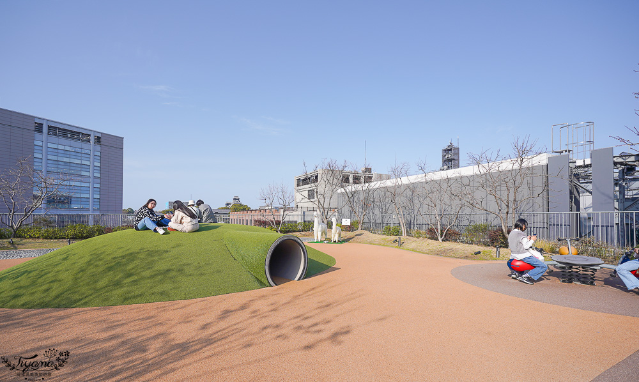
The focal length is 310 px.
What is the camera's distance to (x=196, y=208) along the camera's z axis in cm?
968

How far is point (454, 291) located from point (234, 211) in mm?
59256

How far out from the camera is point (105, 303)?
5.94 m

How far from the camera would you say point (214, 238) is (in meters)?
9.00

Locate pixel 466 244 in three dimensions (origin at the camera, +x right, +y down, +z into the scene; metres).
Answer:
(7.27, 2.68, 15.38)

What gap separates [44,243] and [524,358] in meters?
21.2

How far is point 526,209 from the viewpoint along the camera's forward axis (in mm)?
16250

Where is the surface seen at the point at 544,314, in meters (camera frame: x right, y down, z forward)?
(3.91, 2.15, 5.41)

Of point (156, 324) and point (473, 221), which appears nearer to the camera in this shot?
point (156, 324)

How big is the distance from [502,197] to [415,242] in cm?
549

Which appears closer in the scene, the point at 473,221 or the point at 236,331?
the point at 236,331

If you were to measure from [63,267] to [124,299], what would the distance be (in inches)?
99.2

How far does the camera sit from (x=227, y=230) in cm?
962

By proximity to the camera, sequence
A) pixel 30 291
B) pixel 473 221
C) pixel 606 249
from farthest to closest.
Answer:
pixel 473 221
pixel 606 249
pixel 30 291

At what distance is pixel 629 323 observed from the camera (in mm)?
4930

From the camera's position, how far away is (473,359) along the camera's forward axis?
12.1ft

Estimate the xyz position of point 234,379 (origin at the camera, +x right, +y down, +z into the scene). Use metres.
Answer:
(-0.88, 1.96, 3.22)

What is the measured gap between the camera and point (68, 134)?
4288cm

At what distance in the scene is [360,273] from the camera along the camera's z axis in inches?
367

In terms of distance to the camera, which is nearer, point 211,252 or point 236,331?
point 236,331

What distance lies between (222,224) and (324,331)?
784 cm

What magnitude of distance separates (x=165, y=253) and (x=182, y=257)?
50 centimetres

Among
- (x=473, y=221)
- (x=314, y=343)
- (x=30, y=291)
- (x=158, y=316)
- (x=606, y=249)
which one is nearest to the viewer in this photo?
(x=314, y=343)
